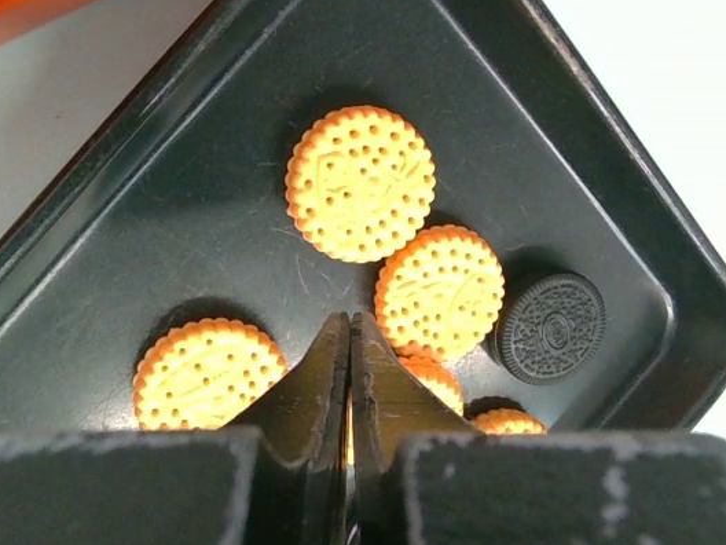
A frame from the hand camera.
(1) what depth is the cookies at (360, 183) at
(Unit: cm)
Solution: 18.1 cm or so.
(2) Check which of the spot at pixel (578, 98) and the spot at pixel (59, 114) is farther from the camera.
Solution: The spot at pixel (578, 98) is farther.
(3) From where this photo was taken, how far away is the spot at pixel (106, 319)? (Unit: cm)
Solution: It's roughly 17.9 cm from the lens.
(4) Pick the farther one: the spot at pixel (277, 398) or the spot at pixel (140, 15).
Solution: I'd go with the spot at pixel (140, 15).
